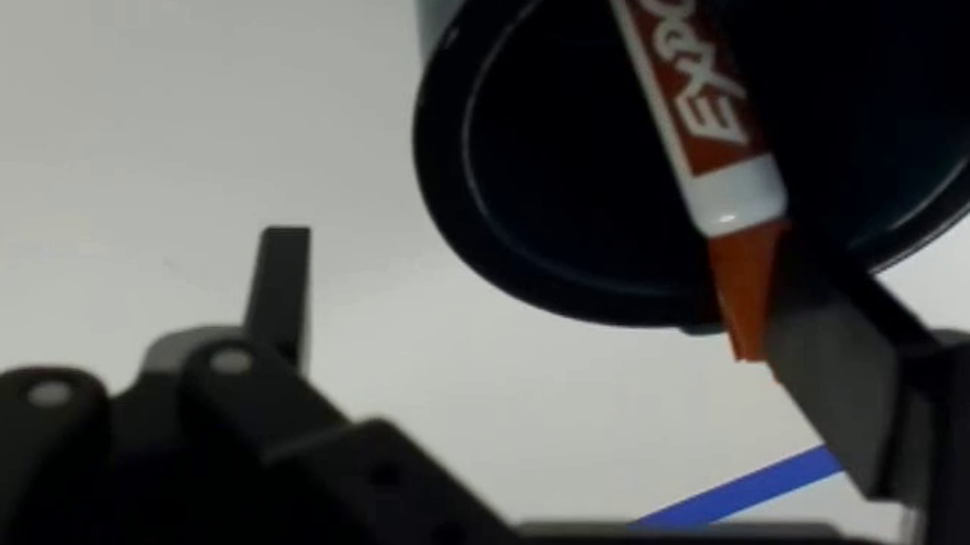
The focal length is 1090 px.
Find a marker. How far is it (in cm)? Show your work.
Position in the image: (681, 64)
Endpoints: (671, 162), (759, 130)
Size in the image = sqrt((759 - 671)^2 + (162 - 130)^2) = 94 px
Real size: about 1.5 cm
Distance from the camera = focal length * real size / size in the image = 1090 * 1.5 / 94 = 17.4 cm
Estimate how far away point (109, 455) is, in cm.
11.2
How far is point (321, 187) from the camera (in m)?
0.31
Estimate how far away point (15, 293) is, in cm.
34.1
